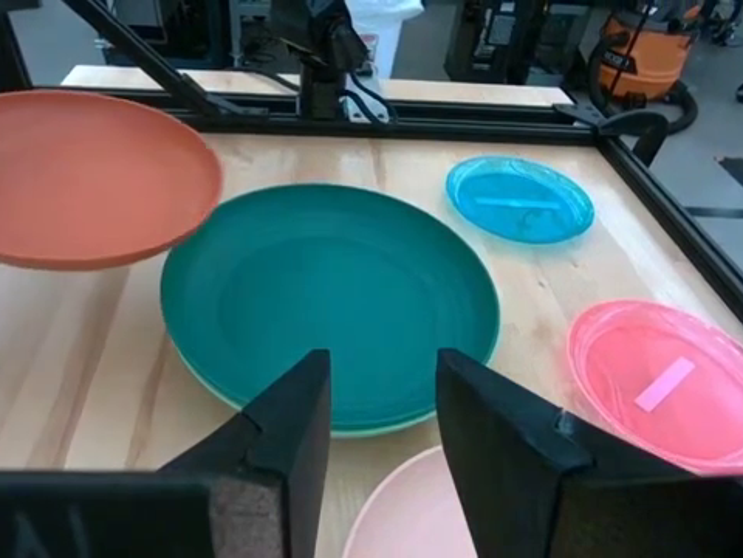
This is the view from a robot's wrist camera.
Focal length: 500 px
<question>Determine the left-right offset of the dark green plate at <330, 303> from the fingertips.</question>
<answer>12 millimetres to the left.</answer>
